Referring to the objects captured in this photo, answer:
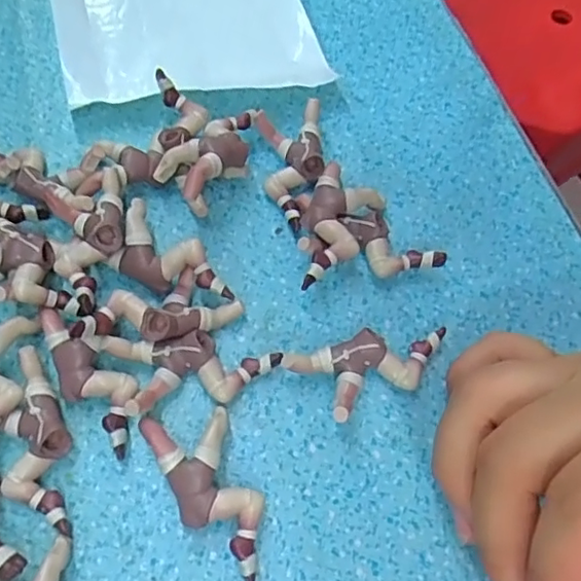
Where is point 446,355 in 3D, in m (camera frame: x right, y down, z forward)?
(0.057, 0.024, 0.226)

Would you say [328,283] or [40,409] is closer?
[40,409]

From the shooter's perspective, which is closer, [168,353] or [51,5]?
[168,353]

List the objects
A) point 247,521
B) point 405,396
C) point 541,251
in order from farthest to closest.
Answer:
point 541,251 → point 405,396 → point 247,521

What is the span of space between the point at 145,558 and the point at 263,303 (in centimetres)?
9.5

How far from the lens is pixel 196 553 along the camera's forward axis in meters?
0.19

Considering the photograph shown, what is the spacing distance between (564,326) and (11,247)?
0.676 feet

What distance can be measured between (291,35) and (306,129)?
66 mm

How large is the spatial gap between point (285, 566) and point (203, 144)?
0.15m

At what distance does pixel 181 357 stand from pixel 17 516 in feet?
0.23

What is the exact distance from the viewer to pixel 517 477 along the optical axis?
0.16 meters

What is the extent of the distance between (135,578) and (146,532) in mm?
13

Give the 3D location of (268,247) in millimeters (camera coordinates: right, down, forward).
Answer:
(-9, -17, 241)

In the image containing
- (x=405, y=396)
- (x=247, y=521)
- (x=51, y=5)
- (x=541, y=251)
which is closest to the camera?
(x=247, y=521)

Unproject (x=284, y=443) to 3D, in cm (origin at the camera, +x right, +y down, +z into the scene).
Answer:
(-0.2, 5.2, 20.8)

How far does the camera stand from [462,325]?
0.760 ft

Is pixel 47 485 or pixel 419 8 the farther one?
pixel 419 8

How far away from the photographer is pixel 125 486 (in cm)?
19.9

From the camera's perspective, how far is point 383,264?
0.23 m

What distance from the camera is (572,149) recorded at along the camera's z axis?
66.0cm

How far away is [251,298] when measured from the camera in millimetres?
231

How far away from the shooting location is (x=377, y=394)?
21.7cm

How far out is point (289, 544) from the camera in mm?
194
